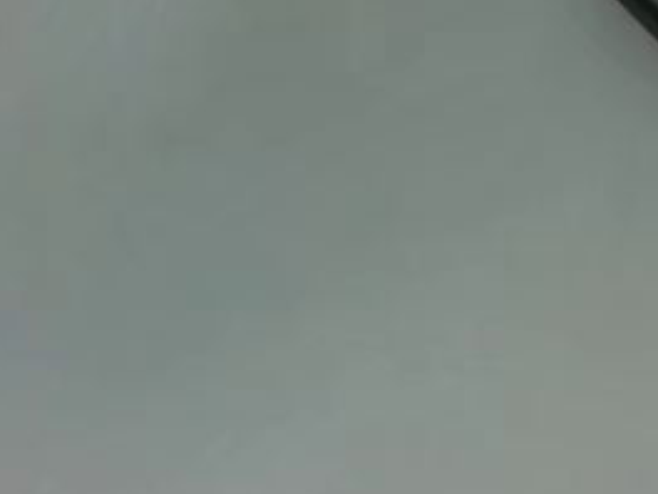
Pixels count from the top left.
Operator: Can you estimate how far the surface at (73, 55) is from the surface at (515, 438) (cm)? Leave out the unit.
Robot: 9.9
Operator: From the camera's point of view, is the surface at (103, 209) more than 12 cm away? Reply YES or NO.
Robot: YES
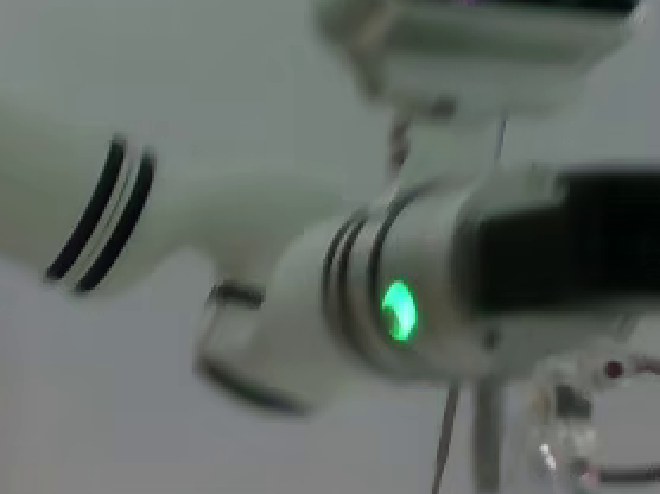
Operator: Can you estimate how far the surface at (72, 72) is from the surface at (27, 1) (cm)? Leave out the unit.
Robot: 4.7
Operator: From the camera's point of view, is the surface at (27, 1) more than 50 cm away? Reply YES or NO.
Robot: YES
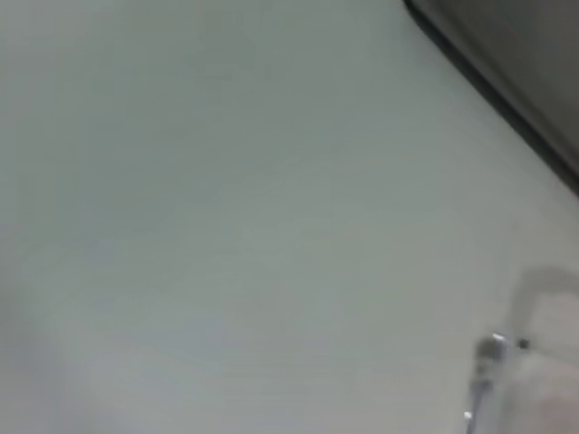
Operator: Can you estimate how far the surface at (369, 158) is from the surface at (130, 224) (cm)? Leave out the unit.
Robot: 6.8
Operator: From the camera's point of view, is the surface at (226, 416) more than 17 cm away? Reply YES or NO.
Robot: YES
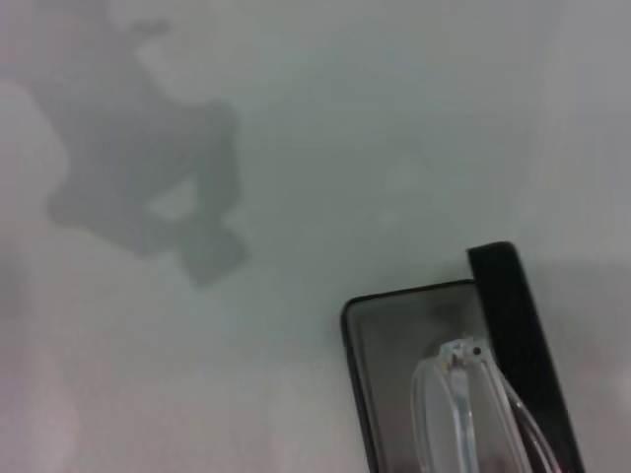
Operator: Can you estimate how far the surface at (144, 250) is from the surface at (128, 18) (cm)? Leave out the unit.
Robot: 12.7
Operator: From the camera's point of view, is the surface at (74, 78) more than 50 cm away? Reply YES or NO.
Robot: NO
